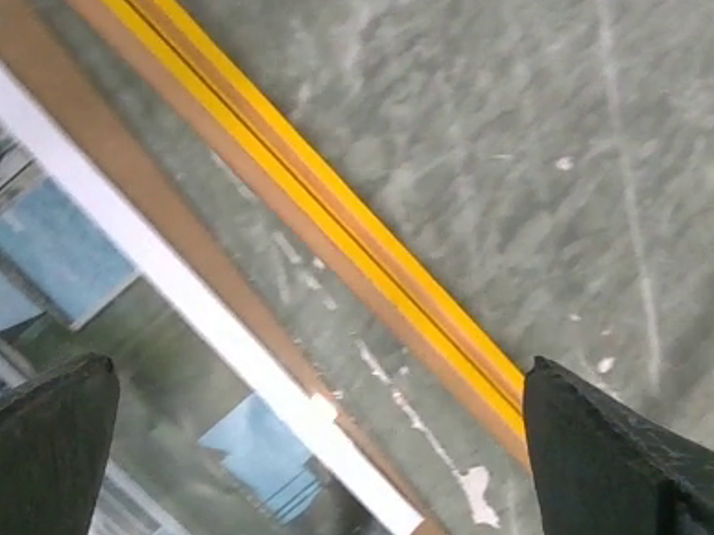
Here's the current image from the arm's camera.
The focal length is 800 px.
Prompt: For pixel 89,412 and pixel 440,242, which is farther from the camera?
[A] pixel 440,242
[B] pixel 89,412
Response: A

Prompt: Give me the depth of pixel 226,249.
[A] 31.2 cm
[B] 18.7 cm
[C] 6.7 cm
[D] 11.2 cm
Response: A

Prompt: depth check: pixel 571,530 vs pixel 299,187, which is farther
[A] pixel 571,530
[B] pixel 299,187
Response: B

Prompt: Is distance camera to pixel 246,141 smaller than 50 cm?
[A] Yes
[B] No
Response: A

